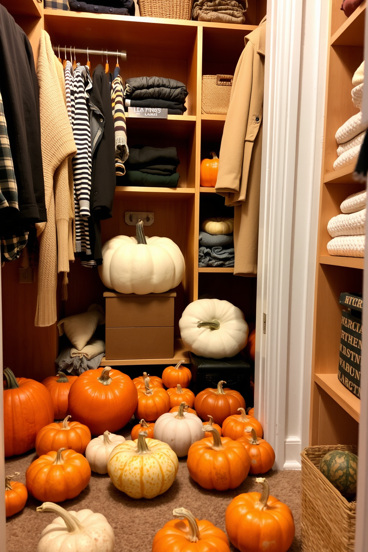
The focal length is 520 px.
How far off is the metal closet rod at <92, 52> from whoever took this picture? Round it. Tell me briefly.
2.4 metres from the camera.
Length of the straight line joining the large orange pumpkin at <23, 412> and the white pumpkin at <141, 264>? Round it. Tell me briefly.
Around 0.8 metres, point to point.
Please report the distance between the lens and the small orange pumpkin at <58, 476>. Round it. Tell me briefly.
1.5 metres.
